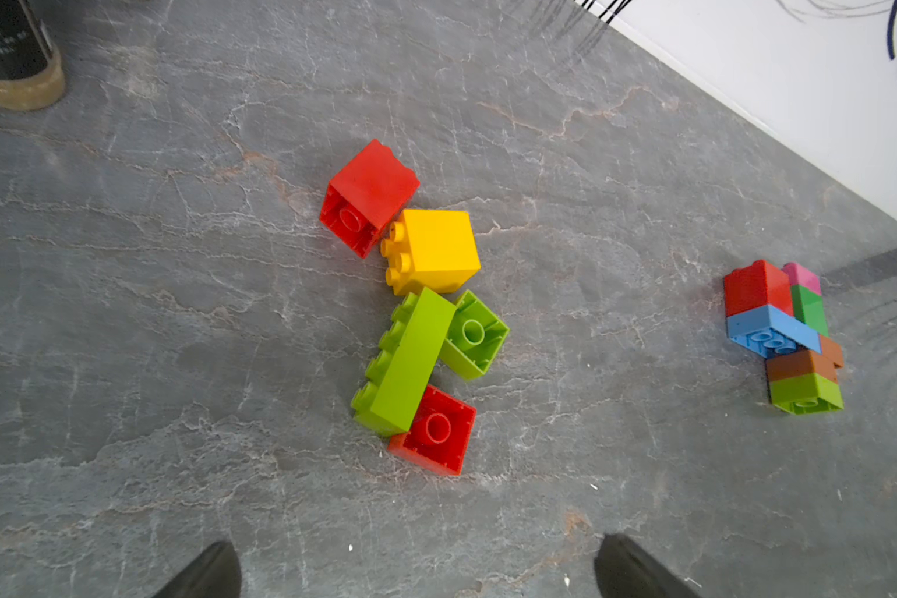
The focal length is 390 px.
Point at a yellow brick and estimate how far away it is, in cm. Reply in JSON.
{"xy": [431, 254], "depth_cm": 19.8}
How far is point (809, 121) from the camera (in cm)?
44.9
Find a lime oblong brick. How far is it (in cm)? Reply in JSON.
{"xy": [804, 395], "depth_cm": 30.9}
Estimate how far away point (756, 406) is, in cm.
32.1
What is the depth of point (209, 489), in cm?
16.2
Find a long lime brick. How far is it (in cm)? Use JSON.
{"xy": [384, 402], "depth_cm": 16.9}
